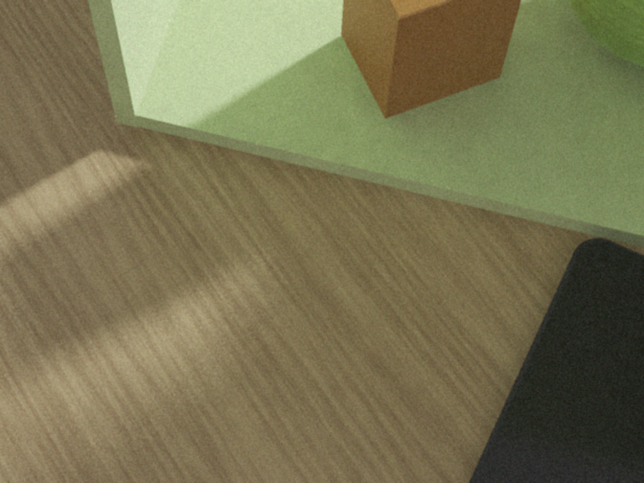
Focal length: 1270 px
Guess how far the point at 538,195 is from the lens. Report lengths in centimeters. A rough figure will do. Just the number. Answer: 48
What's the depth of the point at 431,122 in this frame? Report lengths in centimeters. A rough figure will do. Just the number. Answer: 49
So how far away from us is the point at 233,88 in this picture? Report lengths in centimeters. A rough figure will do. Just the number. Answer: 50
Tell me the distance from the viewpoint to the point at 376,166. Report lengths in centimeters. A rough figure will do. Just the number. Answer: 48
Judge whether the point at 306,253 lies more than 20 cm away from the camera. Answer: yes
